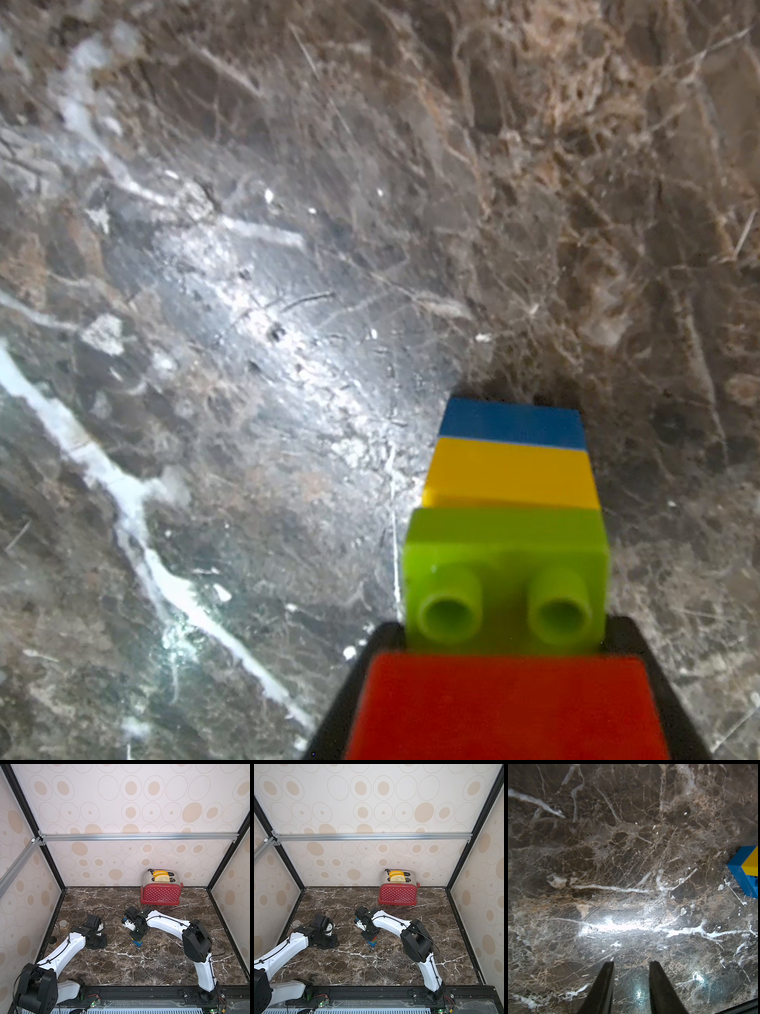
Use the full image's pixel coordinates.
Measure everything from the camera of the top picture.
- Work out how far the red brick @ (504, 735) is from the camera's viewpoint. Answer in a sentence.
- The red brick @ (504, 735) sits 6.0 centimeters from the camera.
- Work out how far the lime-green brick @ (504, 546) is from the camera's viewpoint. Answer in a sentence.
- The lime-green brick @ (504, 546) sits 8.1 centimeters from the camera.
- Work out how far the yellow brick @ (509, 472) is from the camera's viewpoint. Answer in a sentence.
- The yellow brick @ (509, 472) sits 9.8 centimeters from the camera.
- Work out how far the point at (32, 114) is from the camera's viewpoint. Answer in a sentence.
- The point at (32, 114) sits 13.0 centimeters from the camera.
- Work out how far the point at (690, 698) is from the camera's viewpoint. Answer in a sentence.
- The point at (690, 698) sits 14.3 centimeters from the camera.
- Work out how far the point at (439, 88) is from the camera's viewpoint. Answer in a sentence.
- The point at (439, 88) sits 10.6 centimeters from the camera.
